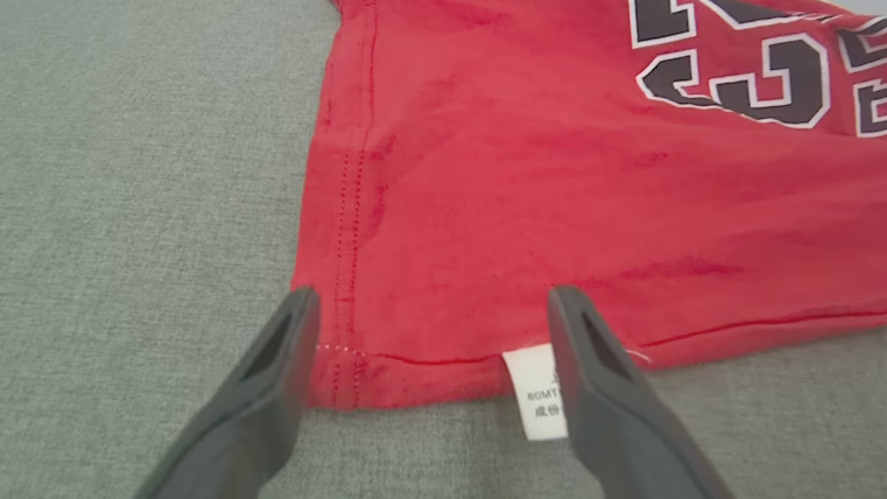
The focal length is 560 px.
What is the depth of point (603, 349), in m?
0.092
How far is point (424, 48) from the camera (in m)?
0.263
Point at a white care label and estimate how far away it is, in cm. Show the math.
Pixel: (539, 391)
Endpoints: (526, 348), (547, 439)
Size in the image = √((547 - 526)² + (439 - 348)²) = 93 px
Real size ≈ 2.5 cm
Depth = focal length · real size / size in the image = 560 · 2.5 / 93 = 15.1 cm
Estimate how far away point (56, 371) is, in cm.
15.1
